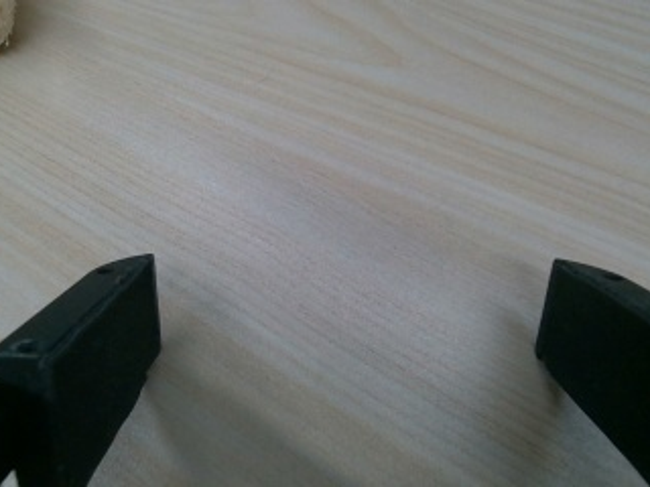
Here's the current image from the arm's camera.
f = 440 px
[request] What distance is the surface at (141,433) from the camera at? Answer in centimetres. Answer in JSON.
[reply] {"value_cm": 8.9}
[request] What distance is the surface at (636,291) from the camera at? Answer in centimetres. Answer in JSON.
[reply] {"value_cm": 7.4}
[request] What distance is the surface at (86,185) from the camera at? Answer in centimetres. Answer in JSON.
[reply] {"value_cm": 11.7}
[request] What distance is the surface at (133,260) from the camera at? Answer in centimetres. Answer in JSON.
[reply] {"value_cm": 8.1}
